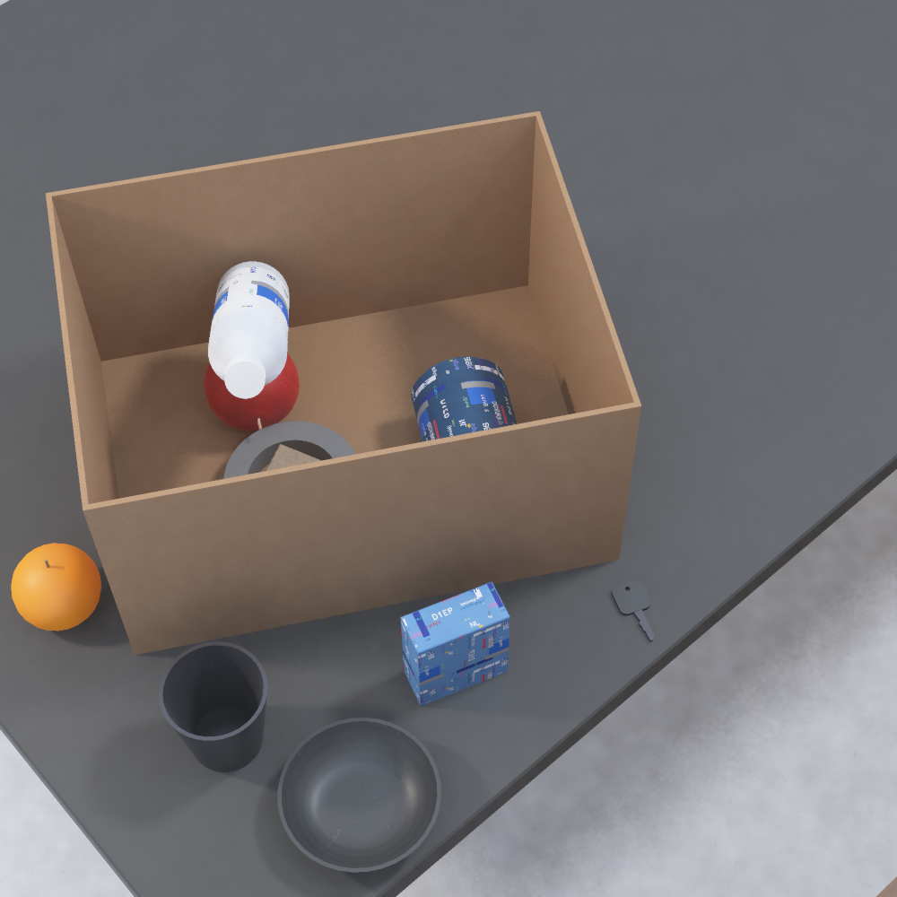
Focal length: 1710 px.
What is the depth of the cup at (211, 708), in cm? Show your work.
Actual size ≈ 9.5 cm
Opposite edges: (206, 766), (217, 641)
Size in pixels = √((217 - 206)² + (766 - 641)²) = 125 px
Depth = focal length · actual size / size in pixels = 1710 · 9.5 / 125 = 130.0 cm
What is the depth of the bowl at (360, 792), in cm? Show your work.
Actual size ≈ 11.9 cm
Opposite edges: (302, 851), (415, 738)
Size in pixels = √((415 - 302)² + (851 - 738)²) = 160 px
Depth = focal length · actual size / size in pixels = 1710 · 11.9 / 160 = 127.2 cm
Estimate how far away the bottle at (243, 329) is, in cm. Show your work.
Actual size ≈ 5.9 cm
Opposite edges: (211, 328), (287, 331)
Size in pixels = √((287 - 211)² + (331 - 328)²) = 76 px
Depth = focal length · actual size / size in pixels = 1710 · 5.9 / 76 = 132.8 cm
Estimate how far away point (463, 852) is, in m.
2.088
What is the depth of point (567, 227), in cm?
134.1
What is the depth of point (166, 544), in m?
1.237
